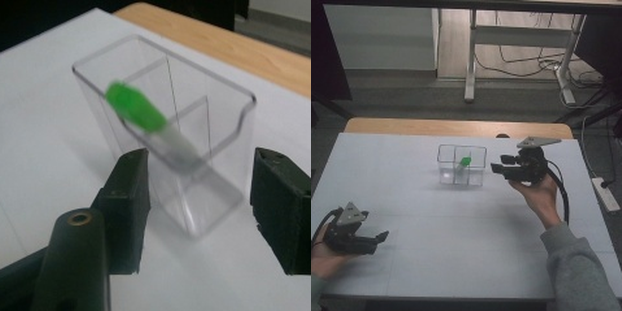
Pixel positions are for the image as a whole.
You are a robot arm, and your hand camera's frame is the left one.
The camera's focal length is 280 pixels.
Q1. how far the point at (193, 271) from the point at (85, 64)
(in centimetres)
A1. 17.2 centimetres

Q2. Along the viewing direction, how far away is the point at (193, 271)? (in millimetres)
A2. 200 millimetres

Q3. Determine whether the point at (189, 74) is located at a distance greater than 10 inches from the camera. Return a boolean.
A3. false

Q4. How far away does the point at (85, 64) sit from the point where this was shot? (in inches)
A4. 8.5 inches

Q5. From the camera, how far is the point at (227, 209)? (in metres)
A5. 0.225 metres

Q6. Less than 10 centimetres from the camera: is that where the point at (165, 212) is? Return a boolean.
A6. false

